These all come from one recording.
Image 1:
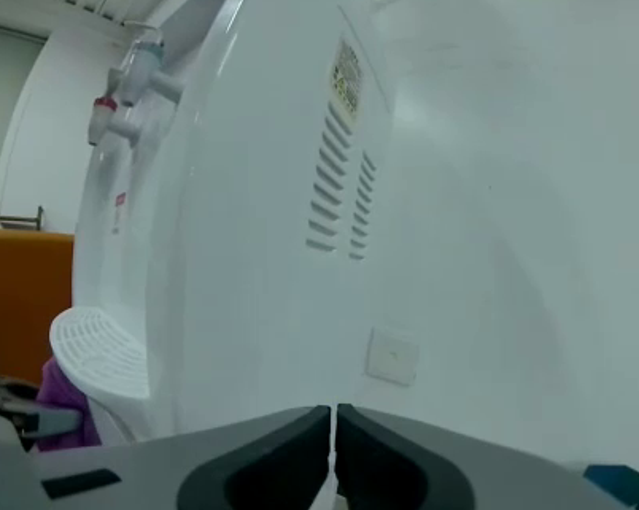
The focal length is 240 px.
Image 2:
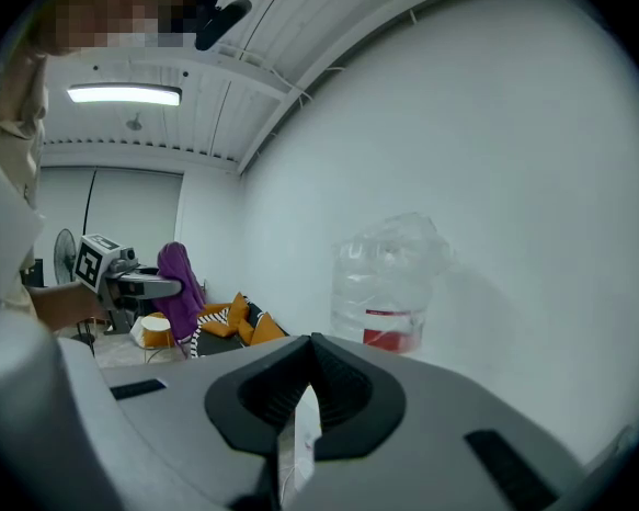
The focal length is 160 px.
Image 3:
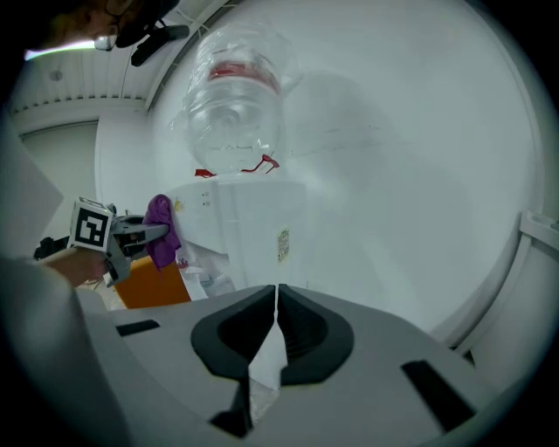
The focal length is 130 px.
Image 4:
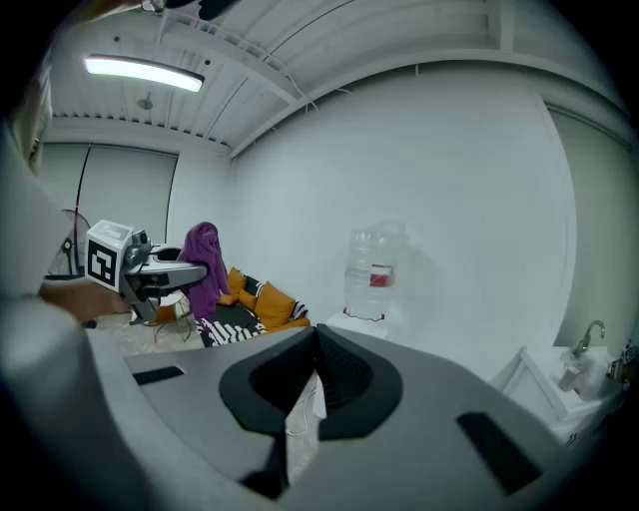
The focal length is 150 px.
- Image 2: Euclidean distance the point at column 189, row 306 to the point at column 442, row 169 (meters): 0.822
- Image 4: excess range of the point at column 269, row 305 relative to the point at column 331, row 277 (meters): 0.211
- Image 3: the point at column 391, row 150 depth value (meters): 0.304
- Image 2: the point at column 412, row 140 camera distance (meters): 0.570
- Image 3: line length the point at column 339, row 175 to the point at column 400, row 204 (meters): 0.219
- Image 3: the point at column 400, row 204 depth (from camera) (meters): 0.326
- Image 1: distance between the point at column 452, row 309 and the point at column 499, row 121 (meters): 0.339
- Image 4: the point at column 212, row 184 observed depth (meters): 2.347
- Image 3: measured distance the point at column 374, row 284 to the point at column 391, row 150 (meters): 0.465
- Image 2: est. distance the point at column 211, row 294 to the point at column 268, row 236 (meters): 1.707
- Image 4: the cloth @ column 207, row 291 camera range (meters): 0.199
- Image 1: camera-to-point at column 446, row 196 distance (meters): 0.372
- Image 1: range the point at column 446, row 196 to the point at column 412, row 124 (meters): 0.158
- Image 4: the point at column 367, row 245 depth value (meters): 0.668
